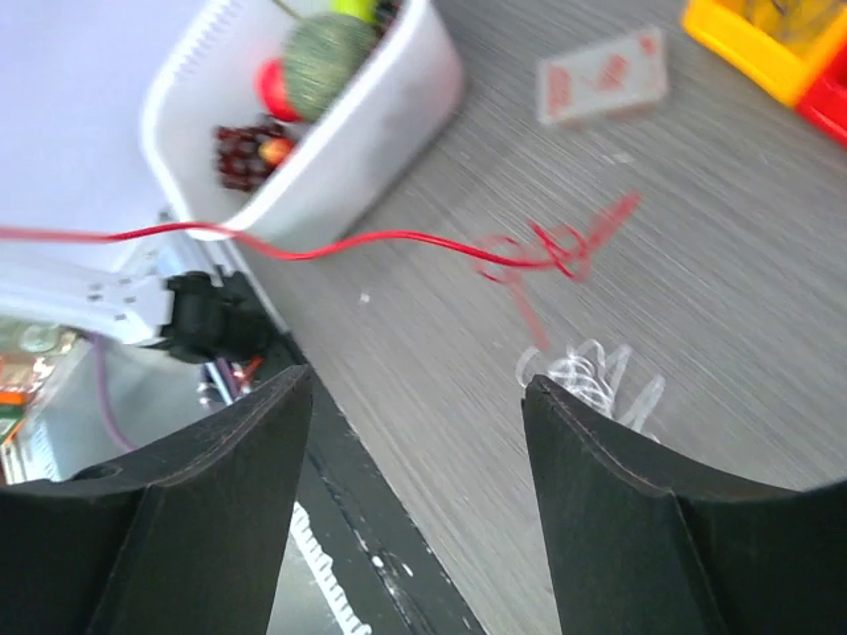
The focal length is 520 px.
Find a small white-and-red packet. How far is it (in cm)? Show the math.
Position in the image: (616, 76)
Edges: (538, 98), (665, 62)
Size in pixels = √((665 − 538)² + (98 − 62)²) = 132 px
Physical size ≈ 11.1 cm
Depth = focal length × physical size / size in pixels = 520 × 11.1 / 132 = 43.7 cm
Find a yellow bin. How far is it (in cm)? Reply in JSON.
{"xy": [784, 60], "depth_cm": 37.8}
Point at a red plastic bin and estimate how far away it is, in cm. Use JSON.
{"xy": [822, 105], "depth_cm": 36.8}
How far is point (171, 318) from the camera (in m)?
0.51
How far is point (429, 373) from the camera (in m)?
0.52
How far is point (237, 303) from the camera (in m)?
0.66
